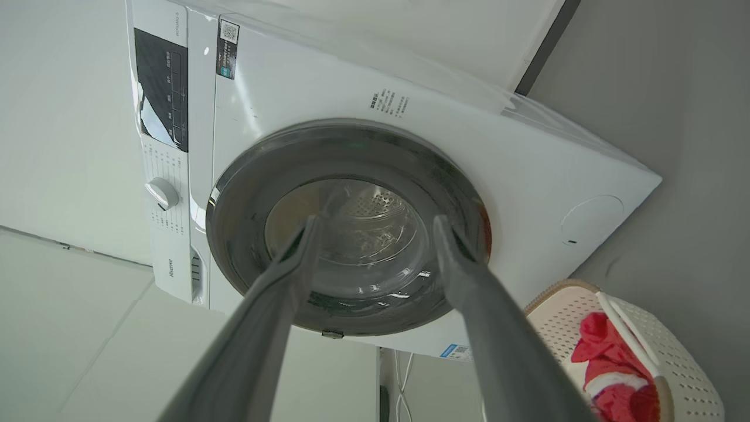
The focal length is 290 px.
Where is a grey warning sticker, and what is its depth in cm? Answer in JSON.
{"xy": [227, 28], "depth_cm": 34.6}
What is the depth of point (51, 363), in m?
0.896
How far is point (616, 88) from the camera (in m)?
0.623
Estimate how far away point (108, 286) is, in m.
1.172
